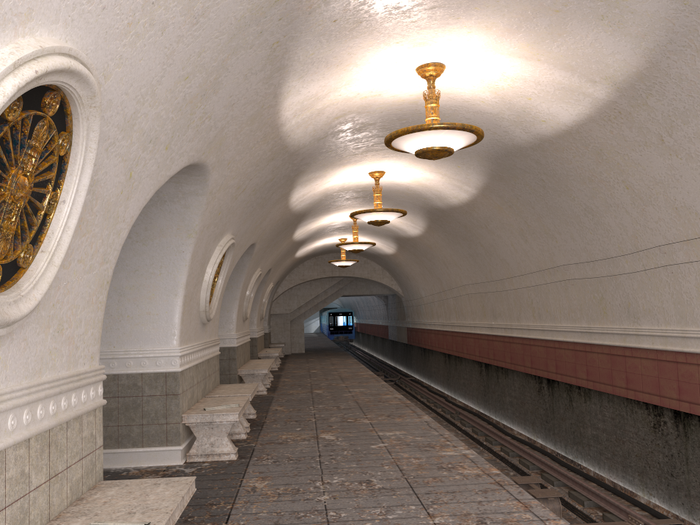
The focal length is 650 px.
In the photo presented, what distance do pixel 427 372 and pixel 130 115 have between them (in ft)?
66.5

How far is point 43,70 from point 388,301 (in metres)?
30.0

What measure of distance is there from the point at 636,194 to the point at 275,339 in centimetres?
2096

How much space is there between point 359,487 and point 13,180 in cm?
408

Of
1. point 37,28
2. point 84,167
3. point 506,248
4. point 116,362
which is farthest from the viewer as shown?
point 506,248

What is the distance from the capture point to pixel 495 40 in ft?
19.8

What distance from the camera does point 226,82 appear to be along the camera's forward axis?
469 centimetres

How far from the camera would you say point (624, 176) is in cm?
733

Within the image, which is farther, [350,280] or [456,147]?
[350,280]

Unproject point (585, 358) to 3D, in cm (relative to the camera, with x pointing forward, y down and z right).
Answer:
(989, 145, 357)

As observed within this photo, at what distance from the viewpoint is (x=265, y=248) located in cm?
1349

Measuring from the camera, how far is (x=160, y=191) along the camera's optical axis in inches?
244

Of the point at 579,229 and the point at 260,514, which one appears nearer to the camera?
the point at 260,514

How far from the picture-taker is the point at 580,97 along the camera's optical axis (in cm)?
662

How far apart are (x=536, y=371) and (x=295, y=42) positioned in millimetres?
8750

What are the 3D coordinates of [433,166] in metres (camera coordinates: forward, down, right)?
(10.74, -1.57, 1.38)

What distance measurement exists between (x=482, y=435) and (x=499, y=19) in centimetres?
955

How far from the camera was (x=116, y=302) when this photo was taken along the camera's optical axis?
6884 mm

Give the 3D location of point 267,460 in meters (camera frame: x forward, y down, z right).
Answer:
(6.86, 2.10, -0.87)

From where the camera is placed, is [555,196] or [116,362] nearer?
[116,362]

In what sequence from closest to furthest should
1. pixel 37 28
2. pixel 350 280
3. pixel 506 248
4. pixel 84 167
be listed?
1. pixel 37 28
2. pixel 84 167
3. pixel 506 248
4. pixel 350 280

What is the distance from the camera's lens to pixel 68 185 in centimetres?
312

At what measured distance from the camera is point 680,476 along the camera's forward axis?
7632 millimetres
